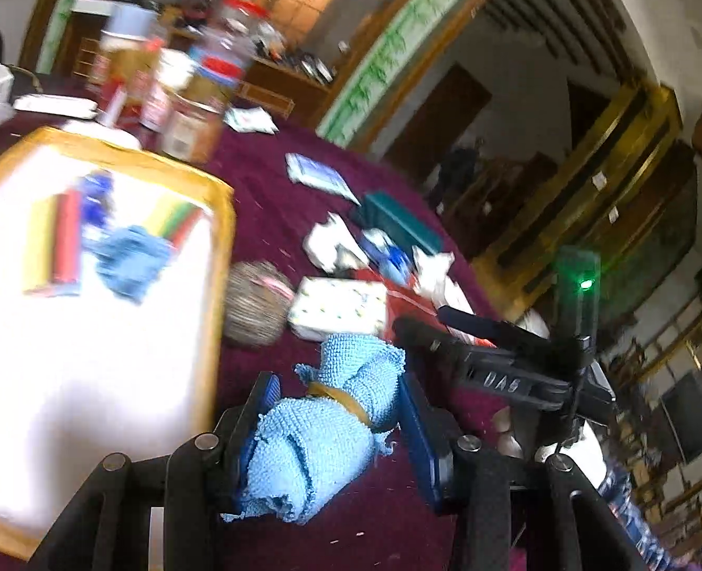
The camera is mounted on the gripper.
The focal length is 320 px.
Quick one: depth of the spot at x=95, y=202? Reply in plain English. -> Approximately 0.185 m.
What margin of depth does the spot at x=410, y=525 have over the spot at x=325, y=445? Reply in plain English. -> By about 0.111 m.
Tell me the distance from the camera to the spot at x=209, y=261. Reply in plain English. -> Around 0.258 m.
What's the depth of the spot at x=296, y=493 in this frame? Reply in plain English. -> Somewhere near 0.068 m.
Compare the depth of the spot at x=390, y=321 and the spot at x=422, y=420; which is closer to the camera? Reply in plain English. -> Closer: the spot at x=422, y=420
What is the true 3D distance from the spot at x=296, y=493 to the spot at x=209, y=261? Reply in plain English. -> approx 0.230 m
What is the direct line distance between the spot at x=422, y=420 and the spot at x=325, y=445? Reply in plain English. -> Straight line: 0.029 m.
